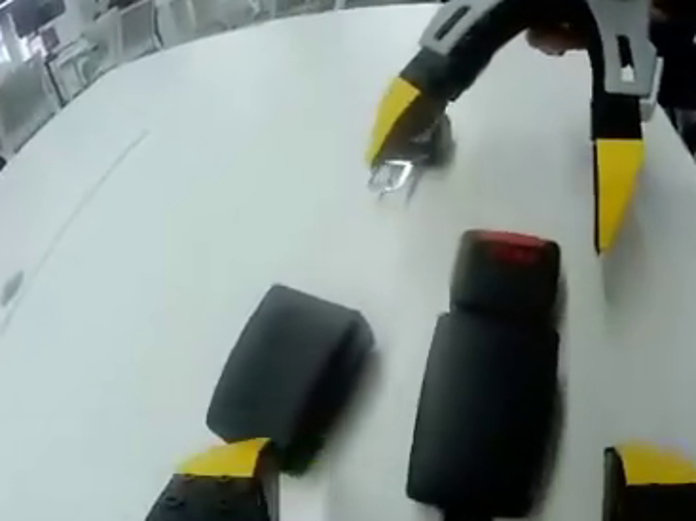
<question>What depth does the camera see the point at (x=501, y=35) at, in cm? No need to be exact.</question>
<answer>Roughly 18 cm from the viewpoint.</answer>
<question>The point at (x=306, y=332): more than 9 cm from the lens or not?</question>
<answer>yes</answer>
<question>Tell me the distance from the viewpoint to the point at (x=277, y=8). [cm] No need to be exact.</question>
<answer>Its depth is about 227 cm.</answer>
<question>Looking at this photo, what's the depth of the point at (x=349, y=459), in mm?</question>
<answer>That's 154 mm.</answer>
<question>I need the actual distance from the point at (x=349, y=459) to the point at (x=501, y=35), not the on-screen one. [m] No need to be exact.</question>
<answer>I'd say 0.22 m.</answer>
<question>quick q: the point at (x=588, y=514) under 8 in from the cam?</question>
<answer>yes</answer>
